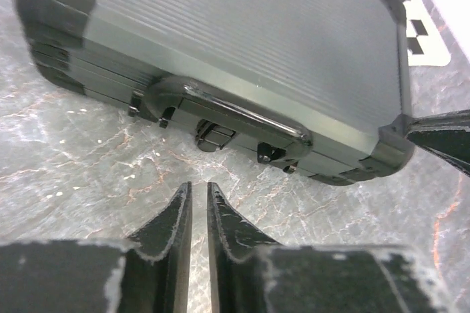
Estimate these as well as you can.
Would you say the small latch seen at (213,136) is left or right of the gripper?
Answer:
right
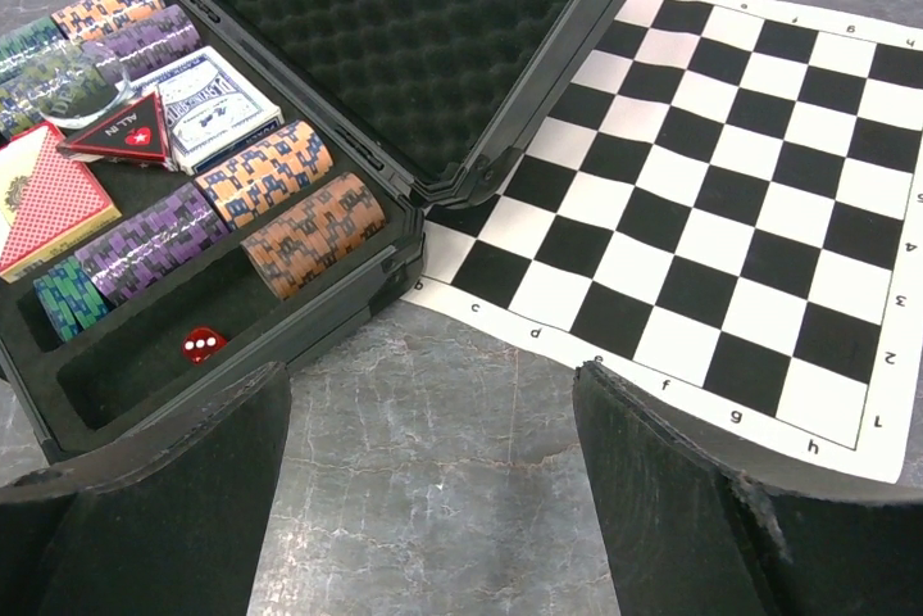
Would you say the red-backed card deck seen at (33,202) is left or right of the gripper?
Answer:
left
